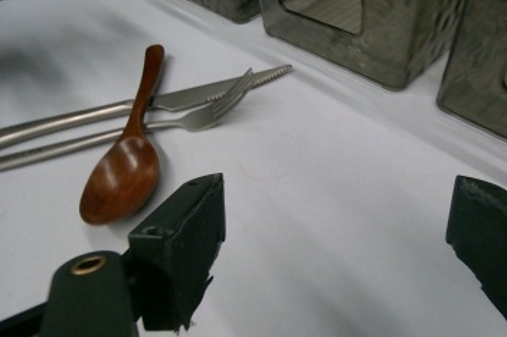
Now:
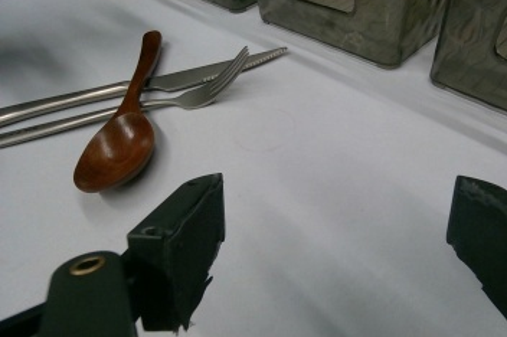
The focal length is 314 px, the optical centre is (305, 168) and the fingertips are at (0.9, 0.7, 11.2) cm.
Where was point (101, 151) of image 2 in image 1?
[106, 177]
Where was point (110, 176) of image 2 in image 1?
[116, 206]
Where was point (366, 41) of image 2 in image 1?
[372, 61]
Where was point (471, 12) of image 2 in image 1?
[479, 40]
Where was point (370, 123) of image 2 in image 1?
[376, 150]
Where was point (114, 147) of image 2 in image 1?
[119, 173]
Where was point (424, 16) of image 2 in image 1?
[431, 37]
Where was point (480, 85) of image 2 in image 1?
[485, 112]
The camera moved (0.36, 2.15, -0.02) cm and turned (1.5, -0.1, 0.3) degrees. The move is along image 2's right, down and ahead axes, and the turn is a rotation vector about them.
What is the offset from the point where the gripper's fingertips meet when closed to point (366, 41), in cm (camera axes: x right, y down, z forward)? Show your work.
Same point in image 1: (372, 61)
Lens distortion: small
Without the rotation = (372, 61) rotated by (-1.5, 0.1, -0.3) degrees = (371, 70)
Parallax in y = 70 - 41 = 29 px
Pixels from centre = 70 - 168 = -98 px
Depth = (focal length · move down - pixels from centre · move ahead) / parallax = (314 · 2.15 - (-98) · (-0.02)) / 29 = (675.1 - 1.96) / 29 = 673.14 / 29 = 23.2 cm
Right of the camera = (x - centre x) · depth / focal length = (366 - 305) · 23.2 / 314 = 4.5 cm
Down from the camera = (y - centre y) · depth / focal length = (41 - 168) · 23.2 / 314 = -9.4 cm
From the fingertips = (right, down, depth) - fingertips = (4.5, -9.4, 23.2) - (0.9, 0.7, 11.2) = (3.6, -10.1, 12.0) cm
Between the fingers? no
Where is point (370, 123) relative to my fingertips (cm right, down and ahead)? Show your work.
Same point in image 1: (376, 150)
Lens distortion: small
Without the rotation = (376, 150) rotated by (-1.5, 0.1, -0.3) degrees = (376, 158)
Parallax in y = 158 - 123 = 35 px
Pixels from centre = 158 - 168 = -10 px
Depth = (focal length · move down - pixels from centre · move ahead) / parallax = (314 · 2.15 - (-10) · (-0.02)) / 35 = (675.1 - 0.2) / 35 = 674.9 / 35 = 19.3 cm
Right of the camera = (x - centre x) · depth / focal length = (370 - 305) · 19.3 / 314 = 4.0 cm
Down from the camera = (y - centre y) · depth / focal length = (123 - 168) · 19.3 / 314 = -2.8 cm
From the fingertips = (right, down, depth) - fingertips = (4.0, -2.8, 19.3) - (0.9, 0.7, 11.2) = (3.1, -3.5, 8.1) cm
Between the fingers? no
